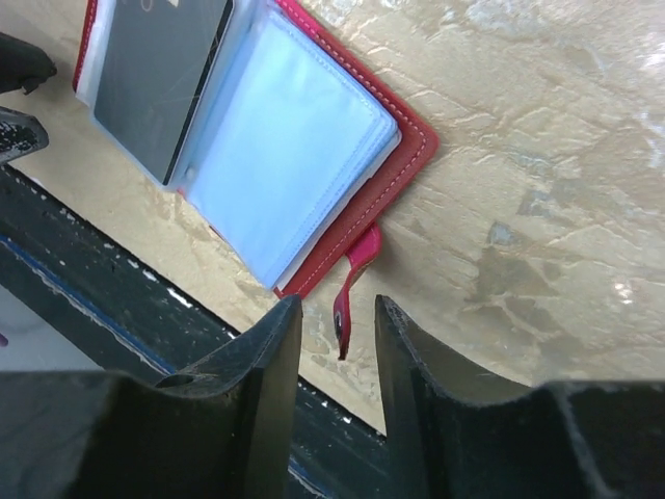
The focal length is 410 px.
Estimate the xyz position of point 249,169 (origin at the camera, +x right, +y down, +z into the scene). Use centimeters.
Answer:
(-3.6, -3.4, 16.4)

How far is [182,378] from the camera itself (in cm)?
7.3

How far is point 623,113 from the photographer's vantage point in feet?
0.379

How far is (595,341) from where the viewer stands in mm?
143

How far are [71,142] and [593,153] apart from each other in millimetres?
252

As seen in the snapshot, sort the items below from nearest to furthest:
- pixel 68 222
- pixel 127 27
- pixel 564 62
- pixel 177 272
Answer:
1. pixel 564 62
2. pixel 127 27
3. pixel 177 272
4. pixel 68 222

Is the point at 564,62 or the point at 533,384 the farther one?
the point at 533,384

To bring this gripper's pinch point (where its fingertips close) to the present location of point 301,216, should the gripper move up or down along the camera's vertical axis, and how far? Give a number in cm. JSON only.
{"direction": "up", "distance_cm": 3.3}

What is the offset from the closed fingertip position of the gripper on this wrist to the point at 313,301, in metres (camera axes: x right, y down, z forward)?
(-0.012, 0.004, 0.045)

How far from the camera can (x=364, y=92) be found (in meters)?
0.133

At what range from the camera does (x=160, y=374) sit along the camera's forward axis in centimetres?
26.3

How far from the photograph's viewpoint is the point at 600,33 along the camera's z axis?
11.1 centimetres

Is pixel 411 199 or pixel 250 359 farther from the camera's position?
pixel 411 199

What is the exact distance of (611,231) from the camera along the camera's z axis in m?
0.128

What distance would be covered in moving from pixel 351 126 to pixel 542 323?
99mm

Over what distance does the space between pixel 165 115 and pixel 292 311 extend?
0.348 ft

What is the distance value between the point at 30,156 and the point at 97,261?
0.247 feet

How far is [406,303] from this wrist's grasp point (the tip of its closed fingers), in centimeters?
3.7

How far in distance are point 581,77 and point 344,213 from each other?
0.285 ft

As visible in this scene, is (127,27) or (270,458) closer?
(270,458)

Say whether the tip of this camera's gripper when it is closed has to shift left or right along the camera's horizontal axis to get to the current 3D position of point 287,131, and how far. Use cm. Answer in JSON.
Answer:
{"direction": "left", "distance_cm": 1.8}

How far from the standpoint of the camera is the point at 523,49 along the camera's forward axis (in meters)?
0.120

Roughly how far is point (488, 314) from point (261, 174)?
0.342ft

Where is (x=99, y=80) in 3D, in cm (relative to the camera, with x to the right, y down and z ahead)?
(-10.9, -7.9, 18.2)

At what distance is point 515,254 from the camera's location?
0.472ft

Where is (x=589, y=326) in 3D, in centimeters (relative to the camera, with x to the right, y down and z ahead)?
(8.8, 2.5, 14.2)

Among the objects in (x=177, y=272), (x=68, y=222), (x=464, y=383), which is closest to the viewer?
(x=464, y=383)
